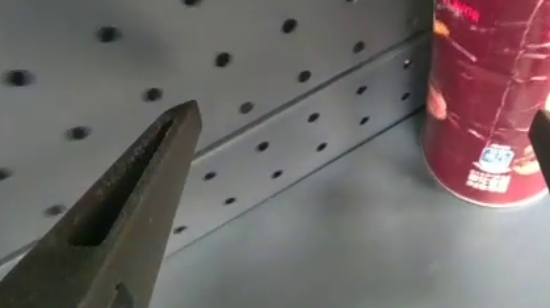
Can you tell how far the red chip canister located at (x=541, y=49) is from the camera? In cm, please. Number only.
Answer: 12.2
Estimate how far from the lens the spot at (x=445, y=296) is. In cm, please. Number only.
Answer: 17.1
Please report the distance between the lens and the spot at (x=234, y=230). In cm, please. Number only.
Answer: 20.6
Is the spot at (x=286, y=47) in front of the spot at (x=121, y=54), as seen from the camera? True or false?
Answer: false
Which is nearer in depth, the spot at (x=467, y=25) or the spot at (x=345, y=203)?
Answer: spot at (x=467, y=25)
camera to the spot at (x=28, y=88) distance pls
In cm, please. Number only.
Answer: 12.3
